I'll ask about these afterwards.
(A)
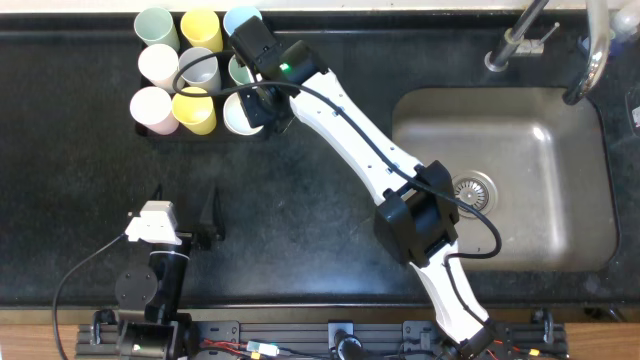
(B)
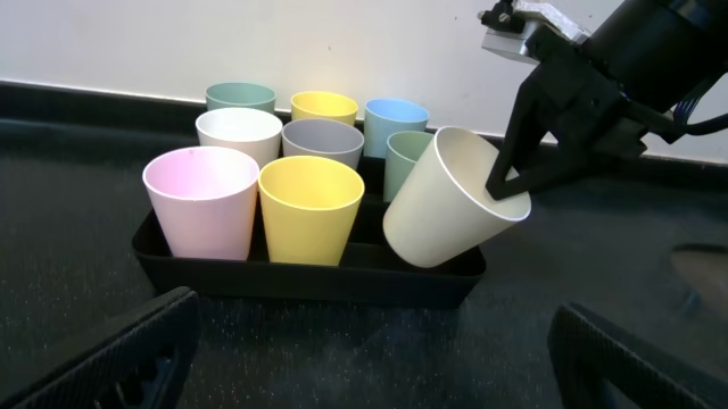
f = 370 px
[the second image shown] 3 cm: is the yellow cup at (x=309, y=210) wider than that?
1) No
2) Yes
2) Yes
